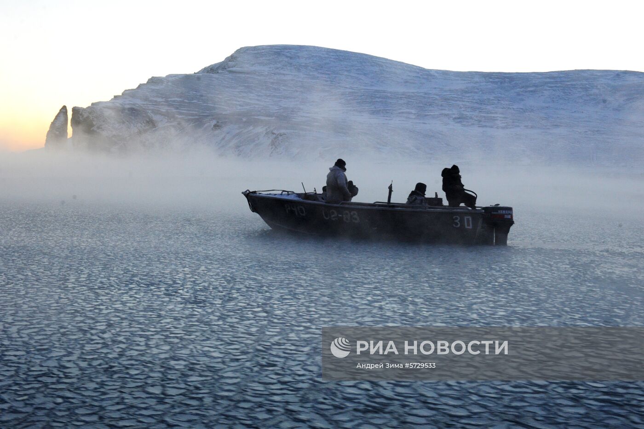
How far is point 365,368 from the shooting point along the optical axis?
5.85 m

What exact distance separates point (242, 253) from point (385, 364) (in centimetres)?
741

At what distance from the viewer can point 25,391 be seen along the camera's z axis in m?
5.11

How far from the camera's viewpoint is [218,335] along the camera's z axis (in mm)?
6770

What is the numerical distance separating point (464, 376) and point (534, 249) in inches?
403

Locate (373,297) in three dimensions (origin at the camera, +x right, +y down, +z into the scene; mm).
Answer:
(677, 1086, 8914)

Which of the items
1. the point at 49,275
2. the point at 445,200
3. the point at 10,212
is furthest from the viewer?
the point at 445,200

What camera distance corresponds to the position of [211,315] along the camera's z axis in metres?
7.63

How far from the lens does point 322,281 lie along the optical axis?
1003 centimetres

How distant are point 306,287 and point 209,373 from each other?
402cm

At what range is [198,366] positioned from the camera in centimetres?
577

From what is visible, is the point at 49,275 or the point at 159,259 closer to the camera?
the point at 49,275

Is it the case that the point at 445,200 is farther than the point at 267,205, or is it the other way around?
the point at 445,200

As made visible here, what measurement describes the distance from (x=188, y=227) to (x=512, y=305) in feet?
36.6

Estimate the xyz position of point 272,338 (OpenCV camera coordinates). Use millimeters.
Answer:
(-487, 1217, 6715)

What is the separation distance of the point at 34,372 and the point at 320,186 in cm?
4697

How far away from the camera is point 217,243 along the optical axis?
1466cm

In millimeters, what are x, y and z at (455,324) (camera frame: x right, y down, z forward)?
(1461, 1200, 7453)

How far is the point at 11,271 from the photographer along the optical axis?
33.8ft

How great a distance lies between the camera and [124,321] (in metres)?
7.29

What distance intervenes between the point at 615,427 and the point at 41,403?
4003 millimetres

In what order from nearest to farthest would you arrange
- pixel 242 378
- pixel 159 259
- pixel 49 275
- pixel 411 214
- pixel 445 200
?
pixel 242 378 → pixel 49 275 → pixel 159 259 → pixel 411 214 → pixel 445 200

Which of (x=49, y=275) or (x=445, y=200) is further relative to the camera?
(x=445, y=200)
